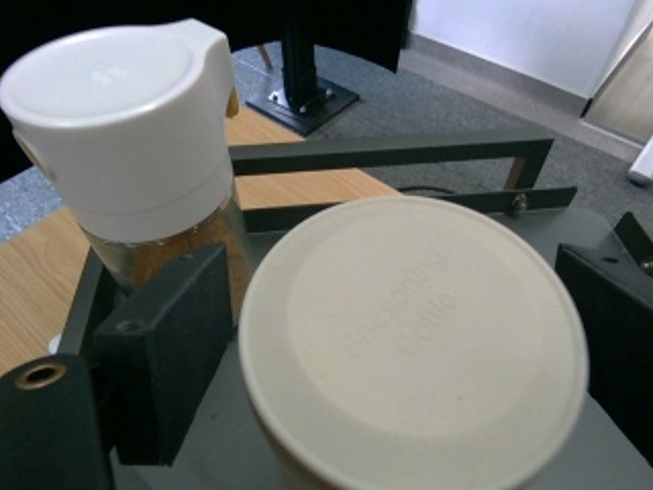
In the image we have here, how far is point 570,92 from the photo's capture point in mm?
1621

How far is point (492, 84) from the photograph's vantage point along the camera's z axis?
178.1cm

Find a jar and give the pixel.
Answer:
(413, 341)

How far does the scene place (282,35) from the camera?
4.840ft

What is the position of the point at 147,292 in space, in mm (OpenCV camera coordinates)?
(-30, 8, 77)

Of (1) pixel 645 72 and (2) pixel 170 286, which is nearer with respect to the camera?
(2) pixel 170 286

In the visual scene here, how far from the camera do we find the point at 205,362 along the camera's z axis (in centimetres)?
8.6

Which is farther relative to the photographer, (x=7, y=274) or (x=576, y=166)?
(x=576, y=166)

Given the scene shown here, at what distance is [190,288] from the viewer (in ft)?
0.265

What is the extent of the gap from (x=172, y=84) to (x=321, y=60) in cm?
194.3

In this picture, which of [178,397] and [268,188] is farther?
[268,188]

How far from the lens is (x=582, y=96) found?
63.60 inches

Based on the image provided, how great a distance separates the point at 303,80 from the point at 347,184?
123.0 centimetres

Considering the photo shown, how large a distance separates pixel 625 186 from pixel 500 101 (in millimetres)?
569

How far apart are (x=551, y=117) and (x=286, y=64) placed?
1012 mm

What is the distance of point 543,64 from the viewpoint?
1.638 m

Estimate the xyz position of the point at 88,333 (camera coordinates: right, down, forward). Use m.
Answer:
(-0.108, 0.040, 0.207)

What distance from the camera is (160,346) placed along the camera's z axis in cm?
6.9
